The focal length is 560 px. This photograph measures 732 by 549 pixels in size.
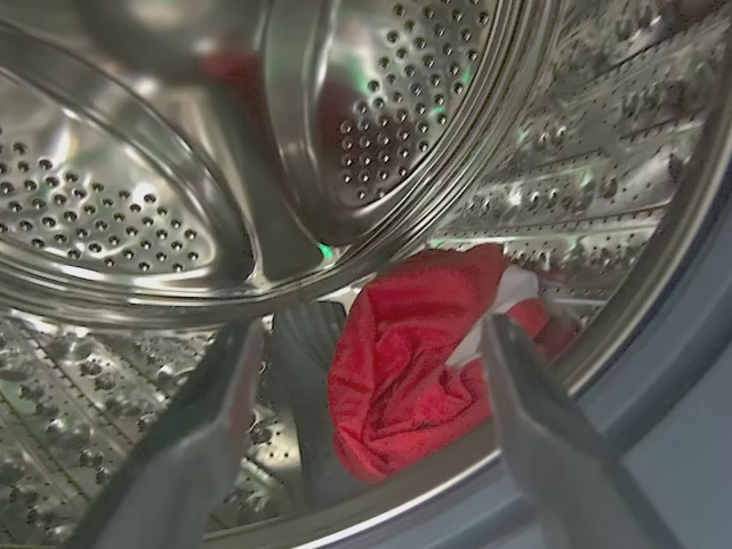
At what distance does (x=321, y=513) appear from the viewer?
0.251 metres

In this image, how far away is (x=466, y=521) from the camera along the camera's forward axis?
228mm

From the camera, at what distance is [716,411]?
0.546ft

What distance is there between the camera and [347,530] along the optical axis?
0.239 metres

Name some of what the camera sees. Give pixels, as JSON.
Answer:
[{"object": "steel drum", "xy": [0, 191]}]

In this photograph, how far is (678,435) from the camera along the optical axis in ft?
0.565
